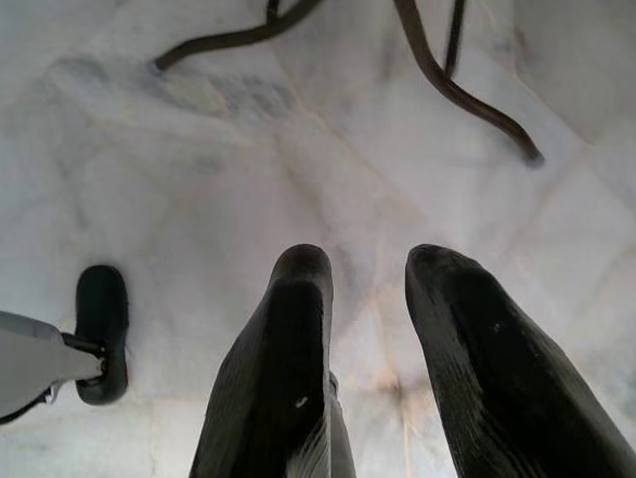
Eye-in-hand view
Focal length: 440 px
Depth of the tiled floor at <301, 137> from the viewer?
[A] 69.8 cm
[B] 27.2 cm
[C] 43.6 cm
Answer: A
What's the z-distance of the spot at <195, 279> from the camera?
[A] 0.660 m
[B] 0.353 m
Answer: A
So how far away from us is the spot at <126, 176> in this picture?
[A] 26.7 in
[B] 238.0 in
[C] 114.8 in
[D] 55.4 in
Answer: A
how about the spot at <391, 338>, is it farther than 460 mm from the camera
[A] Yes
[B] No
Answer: A
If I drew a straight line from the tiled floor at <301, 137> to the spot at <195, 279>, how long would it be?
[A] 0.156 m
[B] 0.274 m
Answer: B
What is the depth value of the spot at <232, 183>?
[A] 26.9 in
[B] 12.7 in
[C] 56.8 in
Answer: A
